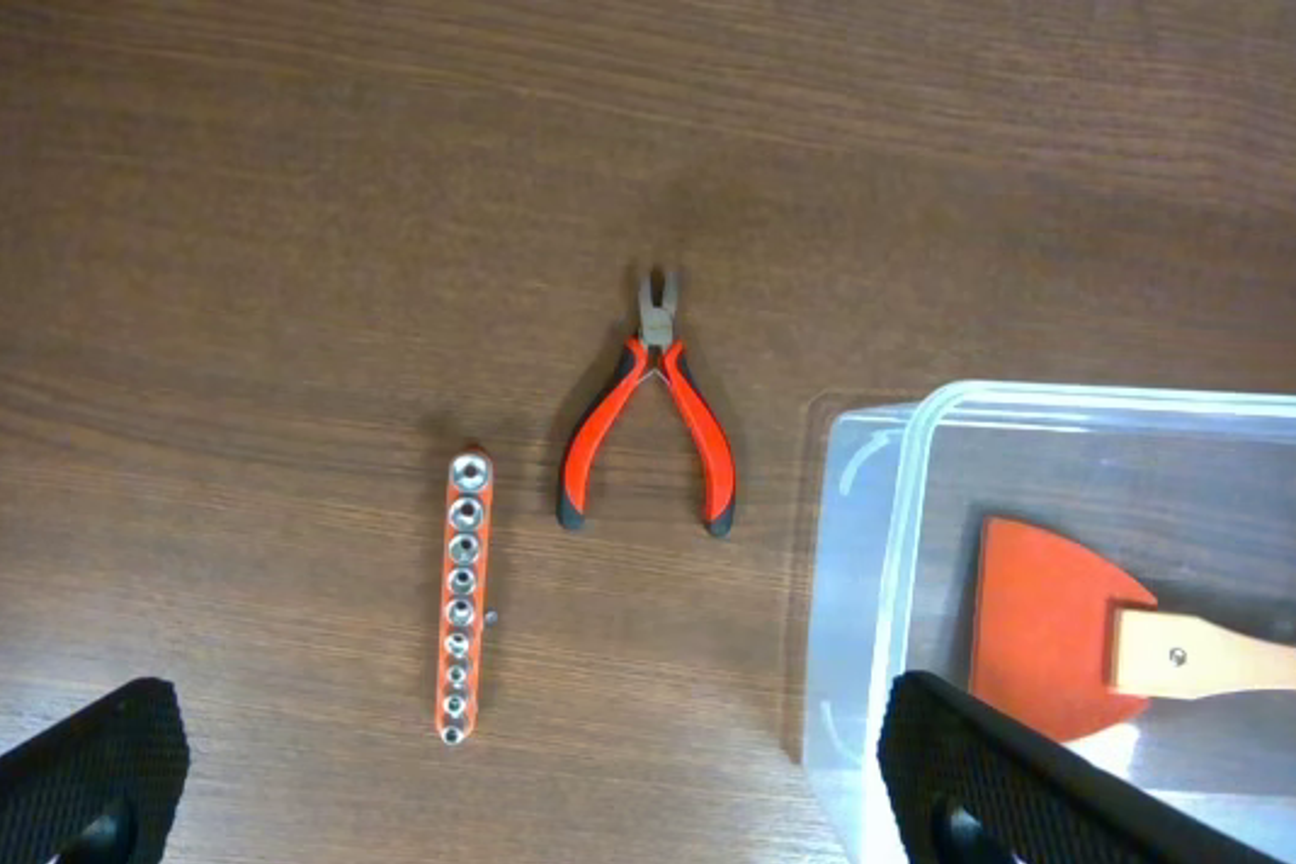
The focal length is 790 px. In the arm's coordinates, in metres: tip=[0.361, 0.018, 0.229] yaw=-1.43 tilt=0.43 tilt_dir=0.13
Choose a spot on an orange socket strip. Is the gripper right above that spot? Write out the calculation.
Orange socket strip: at (469, 489)
Spot straight below the gripper: (534, 503)
Gap right in the image ≈ -0.026 m
Gap up in the image ≈ 0.008 m
Image right, in the arm's axes = (cos(yaw), sin(yaw)) = (cos(-1.43), sin(-1.43)) = (0.140, -0.990)
Image up, in the arm's axes = (-sin(yaw), cos(yaw)) = (0.990, 0.140)
Move = gap right × image right + gap up × image up = -0.026 × (0.140, -0.990) + 0.008 × (0.990, 0.140) = (0.004, 0.027) m
Target = tip + move = (0.361, 0.018) + (0.004, 0.027) = (0.365, 0.045) m
Length of the move = √(0.004² + 0.027²) = 0.027 m
Lined up (within 0.02 m)? 0.027 ≥ 0.02, so no
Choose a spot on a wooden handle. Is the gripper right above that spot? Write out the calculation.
Wooden handle: at (1185, 658)
Spot straight below the gripper: (534, 503)
Gap right in the image ≈ 0.267 m
Gap up in the image ≈ -0.061 m
Image right, in the arm's axes = (cos(yaw), sin(yaw)) = (cos(-1.43), sin(-1.43)) = (0.140, -0.990)
Image up, in the arm's axes = (-sin(yaw), cos(yaw)) = (0.990, 0.140)
Move = gap right × image right + gap up × image up = 0.267 × (0.140, -0.990) + (-0.061) × (0.990, 0.140) = (-0.023, -0.273) m
Target = tip + move = (0.361, 0.018) + (-0.023, -0.273) = (0.338, -0.255) m
Length of the move = √((-0.023)² + (-0.273)²) = 0.274 m
Lined up (within 0.02 m)? 0.274 ≥ 0.02, so no
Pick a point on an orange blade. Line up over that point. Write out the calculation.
Orange blade: at (1052, 590)
Spot straight below the gripper: (534, 503)
Gap right in the image ≈ 0.217 m
Gap up in the image ≈ -0.036 m
Image right, in the arm's axes = (cos(yaw), sin(yaw)) = (cos(-1.43), sin(-1.43)) = (0.140, -0.990)
Image up, in the arm's axes = (-sin(yaw), cos(yaw)) = (0.990, 0.140)
Move = gap right × image right + gap up × image up = 0.217 × (0.140, -0.990) + (-0.036) × (0.990, 0.140) = (-0.005, -0.220) m
Target = tip + move = (0.361, 0.018) + (-0.005, -0.220) = (0.356, -0.202) m
Length of the move = √((-0.005)² + (-0.220)²) = 0.220 m
Lined up to begin with (within 0.02 m)? 0.220 ≥ 0.02, so no
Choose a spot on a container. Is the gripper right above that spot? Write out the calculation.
Container: at (1163, 474)
Spot straight below the gripper: (534, 503)
Gap right in the image ≈ 0.272 m
Gap up in the image ≈ 0.013 m
Image right, in the arm's axes = (cos(yaw), sin(yaw)) = (cos(-1.43), sin(-1.43)) = (0.140, -0.990)
Image up, in the arm's axes = (-sin(yaw), cos(yaw)) = (0.990, 0.140)
Move = gap right × image right + gap up × image up = 0.272 × (0.140, -0.990) + 0.013 × (0.990, 0.140) = (0.051, -0.267) m
Target = tip + move = (0.361, 0.018) + (0.051, -0.267) = (0.412, -0.249) m
Length of the move = √(0.051² + (-0.267)²) = 0.272 m
Lined up (within 0.02 m)? 0.272 ≥ 0.02, so no
